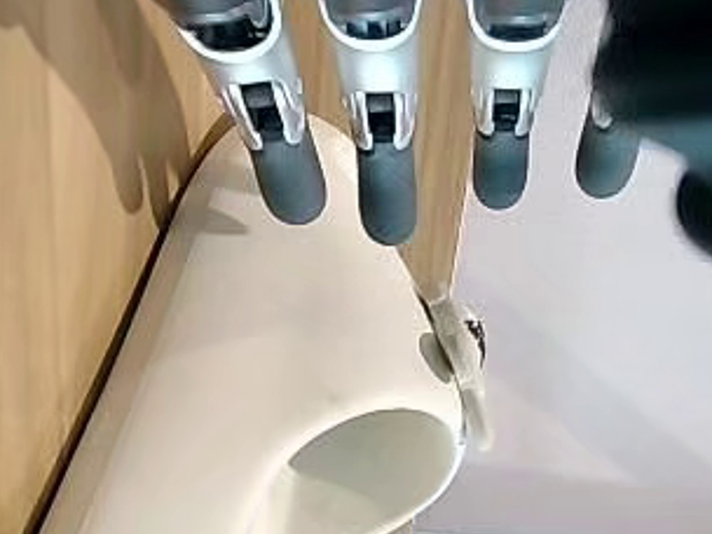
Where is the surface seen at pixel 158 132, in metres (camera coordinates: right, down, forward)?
(-0.041, -0.028, 0.157)

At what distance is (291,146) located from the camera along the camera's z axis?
0.443 ft

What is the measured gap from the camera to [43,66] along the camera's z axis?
3.81 inches

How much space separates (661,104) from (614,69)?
11 mm

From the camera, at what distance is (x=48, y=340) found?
11.9 centimetres

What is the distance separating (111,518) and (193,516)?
0.013 m

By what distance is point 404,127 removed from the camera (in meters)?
0.143

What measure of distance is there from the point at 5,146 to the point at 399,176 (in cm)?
8.1

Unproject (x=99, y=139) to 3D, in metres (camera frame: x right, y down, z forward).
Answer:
(-0.043, -0.021, 0.126)

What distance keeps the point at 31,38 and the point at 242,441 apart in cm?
7.1

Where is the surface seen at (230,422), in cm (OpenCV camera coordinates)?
(-2.2, 2.8, 12.8)

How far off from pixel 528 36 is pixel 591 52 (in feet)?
0.547

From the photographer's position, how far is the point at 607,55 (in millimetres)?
61

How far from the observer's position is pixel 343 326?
147 millimetres

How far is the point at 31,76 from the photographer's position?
94 millimetres

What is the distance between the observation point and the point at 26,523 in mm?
115

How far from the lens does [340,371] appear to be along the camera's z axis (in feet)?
0.458

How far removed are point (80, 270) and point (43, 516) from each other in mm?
42
